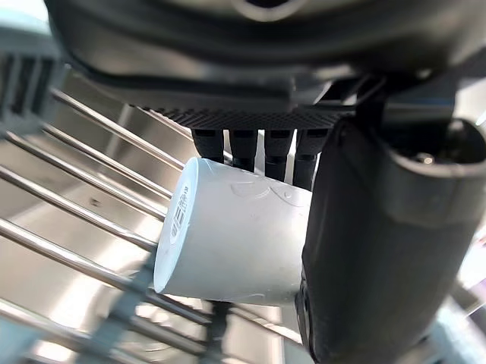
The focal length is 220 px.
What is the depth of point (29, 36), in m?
0.165
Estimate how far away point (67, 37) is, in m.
0.041
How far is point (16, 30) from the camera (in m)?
0.155
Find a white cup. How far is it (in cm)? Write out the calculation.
Pixel: (231, 240)
Endpoints: (223, 300), (242, 169)
Apparent size = √((242 − 223)² + (300 − 169)²) = 132 px
True size ≈ 5.5 cm
Distance from the camera = focal length × true size ÷ apparent size = 220 × 5.5 ÷ 132 = 9.2 cm
